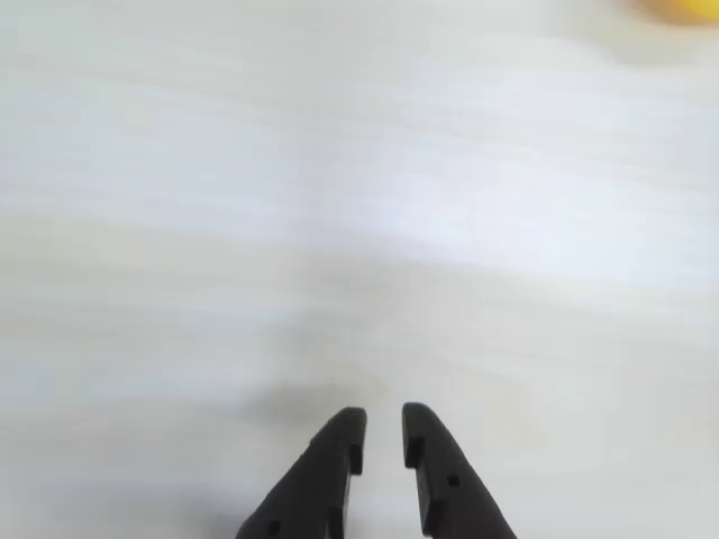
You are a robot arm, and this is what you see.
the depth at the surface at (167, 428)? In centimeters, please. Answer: approx. 14.8 centimeters
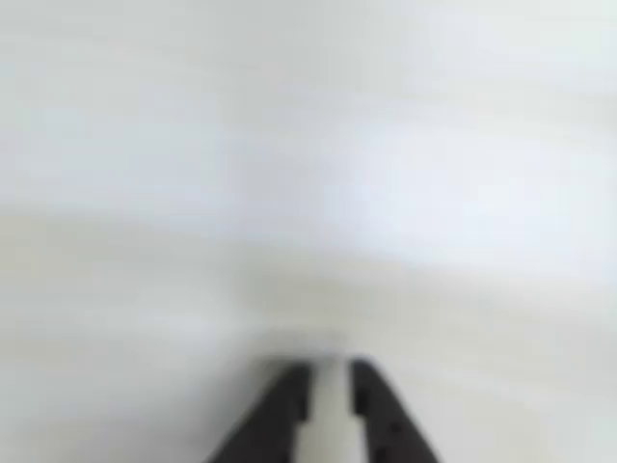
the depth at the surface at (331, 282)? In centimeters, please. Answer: approx. 11.5 centimeters
